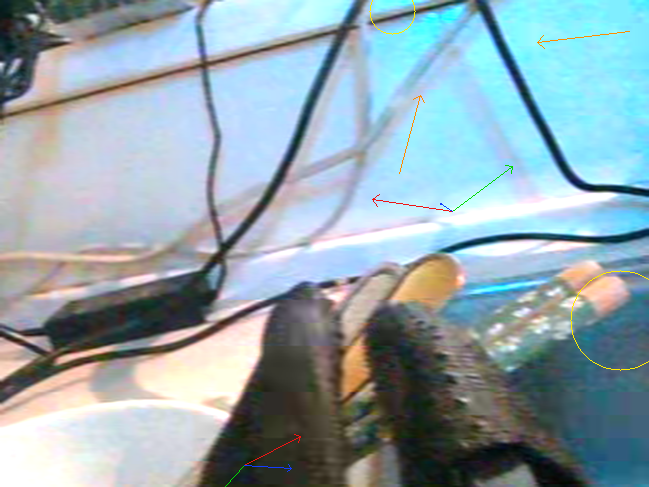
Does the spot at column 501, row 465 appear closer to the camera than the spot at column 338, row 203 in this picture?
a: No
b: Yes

b

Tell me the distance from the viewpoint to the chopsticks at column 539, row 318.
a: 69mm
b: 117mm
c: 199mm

b

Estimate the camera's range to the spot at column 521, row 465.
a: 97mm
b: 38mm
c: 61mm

c

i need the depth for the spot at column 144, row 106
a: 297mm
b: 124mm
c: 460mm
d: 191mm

c

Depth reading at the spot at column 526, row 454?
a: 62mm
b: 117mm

a

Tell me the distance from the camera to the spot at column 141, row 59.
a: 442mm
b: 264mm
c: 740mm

a

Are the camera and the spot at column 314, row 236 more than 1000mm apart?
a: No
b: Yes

a

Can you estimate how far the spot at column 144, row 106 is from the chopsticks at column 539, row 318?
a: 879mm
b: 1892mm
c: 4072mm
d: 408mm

d

